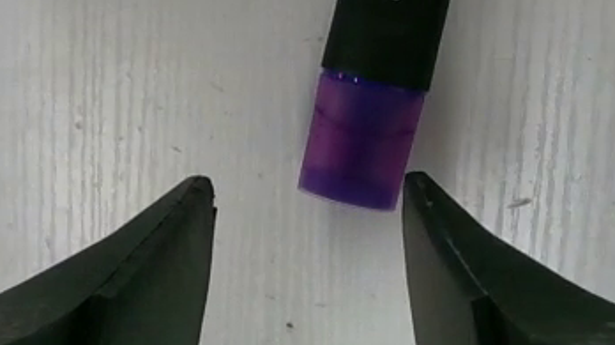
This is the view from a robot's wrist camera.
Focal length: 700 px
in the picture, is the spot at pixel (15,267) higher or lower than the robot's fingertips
Lower
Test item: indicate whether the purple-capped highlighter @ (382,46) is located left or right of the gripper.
Right
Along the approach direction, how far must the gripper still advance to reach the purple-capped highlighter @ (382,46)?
0.04 meters
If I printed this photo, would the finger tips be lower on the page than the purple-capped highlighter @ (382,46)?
Yes
